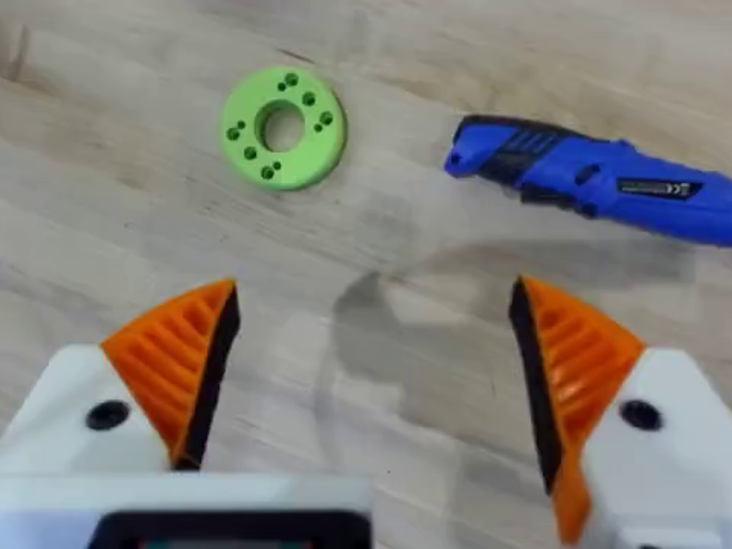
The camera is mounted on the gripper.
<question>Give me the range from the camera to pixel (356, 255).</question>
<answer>413 mm</answer>
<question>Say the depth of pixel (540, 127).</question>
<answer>367 mm</answer>
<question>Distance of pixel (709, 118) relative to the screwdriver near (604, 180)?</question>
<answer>111 mm</answer>
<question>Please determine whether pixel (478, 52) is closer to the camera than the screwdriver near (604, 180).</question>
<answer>no</answer>
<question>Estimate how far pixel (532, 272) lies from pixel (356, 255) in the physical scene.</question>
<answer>128 mm</answer>
